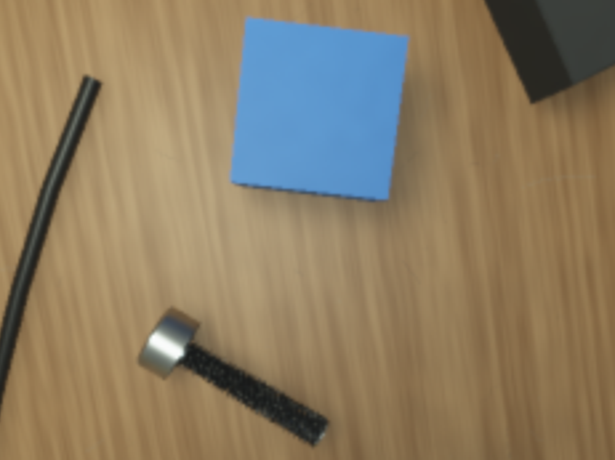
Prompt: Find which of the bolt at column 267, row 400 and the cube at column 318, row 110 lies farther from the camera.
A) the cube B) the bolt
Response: B

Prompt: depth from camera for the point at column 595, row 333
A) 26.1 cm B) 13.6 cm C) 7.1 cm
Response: A

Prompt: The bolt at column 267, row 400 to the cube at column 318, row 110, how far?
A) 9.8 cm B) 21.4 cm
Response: A

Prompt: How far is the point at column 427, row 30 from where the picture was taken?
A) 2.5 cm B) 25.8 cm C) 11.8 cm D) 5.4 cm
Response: B

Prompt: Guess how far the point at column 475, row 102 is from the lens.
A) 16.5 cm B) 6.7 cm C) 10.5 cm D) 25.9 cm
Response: D

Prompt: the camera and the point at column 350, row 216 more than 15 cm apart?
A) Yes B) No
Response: A

